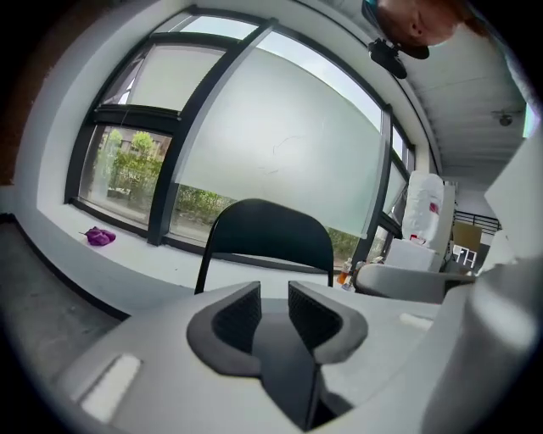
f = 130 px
What's the distance from my viewpoint to the surface at (163, 225) in inches?
Answer:
21.4
Distance of the surface at (269, 232) relative to the surface at (160, 176) in inches?
Answer:
23.3
how far apart the surface at (218, 198) and the surface at (163, 225)
Use inches.
Answer:
13.1
Which is nearer in depth, the surface at (160, 176) or the surface at (193, 212)?
Answer:
surface at (160, 176)
Is the surface at (218, 198) nearer the camera than the surface at (269, 232), or is it the reverse?
Answer:
surface at (269, 232)
